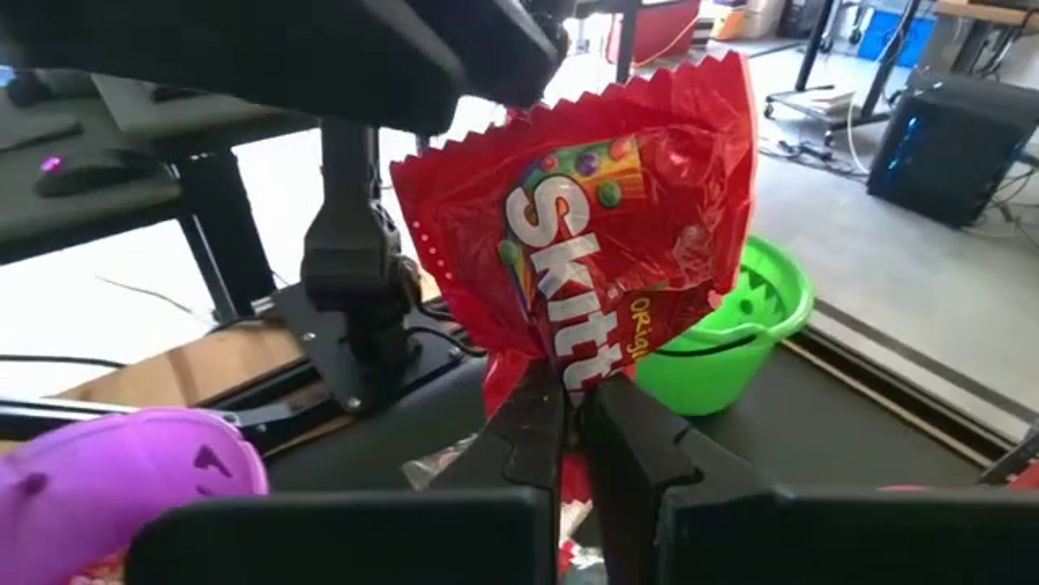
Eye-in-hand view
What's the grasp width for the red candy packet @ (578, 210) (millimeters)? 60
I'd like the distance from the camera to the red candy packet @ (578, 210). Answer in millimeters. 91
